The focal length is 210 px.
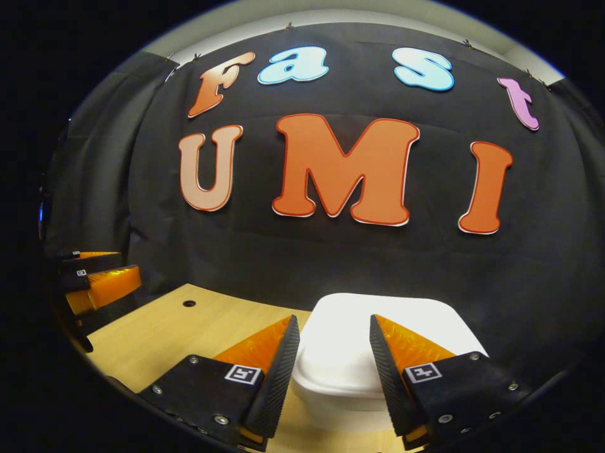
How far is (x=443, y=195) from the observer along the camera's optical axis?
0.429 metres

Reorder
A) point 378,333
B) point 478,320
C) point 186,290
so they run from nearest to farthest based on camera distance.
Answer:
1. point 378,333
2. point 478,320
3. point 186,290

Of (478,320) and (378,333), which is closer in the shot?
(378,333)

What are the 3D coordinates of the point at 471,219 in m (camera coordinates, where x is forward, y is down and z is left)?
(0.420, -0.028, -0.466)

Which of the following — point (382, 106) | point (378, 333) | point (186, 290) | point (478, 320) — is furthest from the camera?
point (186, 290)

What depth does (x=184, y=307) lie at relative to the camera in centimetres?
60.8

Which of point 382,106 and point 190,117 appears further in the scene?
point 190,117

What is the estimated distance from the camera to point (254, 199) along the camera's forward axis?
581 millimetres

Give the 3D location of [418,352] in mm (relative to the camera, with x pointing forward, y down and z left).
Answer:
(75, 78, -60)

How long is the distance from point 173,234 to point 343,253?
68.8cm

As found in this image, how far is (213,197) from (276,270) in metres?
0.345

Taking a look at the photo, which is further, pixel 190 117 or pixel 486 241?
pixel 190 117

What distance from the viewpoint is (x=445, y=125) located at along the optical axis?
1.202 ft

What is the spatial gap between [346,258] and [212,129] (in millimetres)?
639

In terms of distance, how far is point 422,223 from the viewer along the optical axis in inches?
18.51

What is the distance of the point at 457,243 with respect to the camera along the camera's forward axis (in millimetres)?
453

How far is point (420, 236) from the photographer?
0.483 m

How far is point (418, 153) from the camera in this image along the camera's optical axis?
0.416 meters

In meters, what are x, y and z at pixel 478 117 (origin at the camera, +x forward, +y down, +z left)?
(0.317, -0.367, -0.475)

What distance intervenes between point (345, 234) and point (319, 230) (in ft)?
0.231

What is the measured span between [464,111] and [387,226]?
0.464m

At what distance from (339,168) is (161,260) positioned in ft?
2.662

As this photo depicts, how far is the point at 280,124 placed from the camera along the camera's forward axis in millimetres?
490
